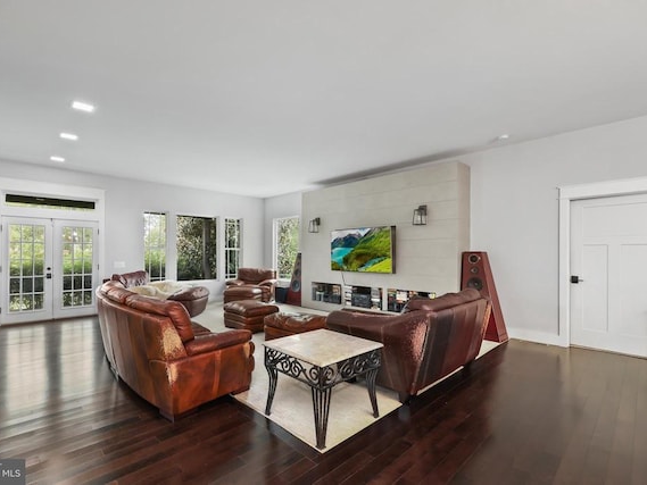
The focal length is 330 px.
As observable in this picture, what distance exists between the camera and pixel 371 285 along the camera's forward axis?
20.5 feet

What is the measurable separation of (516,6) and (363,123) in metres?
2.04

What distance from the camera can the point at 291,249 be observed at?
878 centimetres

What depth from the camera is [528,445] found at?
2223 mm

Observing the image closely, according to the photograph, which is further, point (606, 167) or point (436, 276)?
point (436, 276)

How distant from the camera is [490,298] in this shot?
488 cm

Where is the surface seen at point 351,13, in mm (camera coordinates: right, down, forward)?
(183, -1512, 2158)

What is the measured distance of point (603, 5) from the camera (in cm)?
218

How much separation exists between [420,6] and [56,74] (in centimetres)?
306

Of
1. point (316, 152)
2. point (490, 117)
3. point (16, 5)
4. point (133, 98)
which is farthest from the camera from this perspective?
point (316, 152)

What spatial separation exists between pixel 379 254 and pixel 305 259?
214 centimetres

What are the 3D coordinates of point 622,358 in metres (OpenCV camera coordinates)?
(3.57, 1.39, 4.06)

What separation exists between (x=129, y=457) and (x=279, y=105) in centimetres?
328

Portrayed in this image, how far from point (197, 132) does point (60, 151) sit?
2609 mm

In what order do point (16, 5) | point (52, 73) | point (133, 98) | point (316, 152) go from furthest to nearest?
1. point (316, 152)
2. point (133, 98)
3. point (52, 73)
4. point (16, 5)

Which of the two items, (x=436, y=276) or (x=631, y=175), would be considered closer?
(x=631, y=175)

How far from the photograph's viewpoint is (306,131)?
4264 mm

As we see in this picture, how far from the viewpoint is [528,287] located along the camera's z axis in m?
4.83

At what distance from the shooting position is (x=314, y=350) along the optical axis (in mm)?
2331

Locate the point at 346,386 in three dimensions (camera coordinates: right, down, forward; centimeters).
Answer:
(21, 136, 308)

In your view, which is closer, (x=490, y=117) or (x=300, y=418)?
(x=300, y=418)

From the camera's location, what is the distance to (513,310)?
498 centimetres

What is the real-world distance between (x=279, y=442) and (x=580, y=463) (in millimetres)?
1860
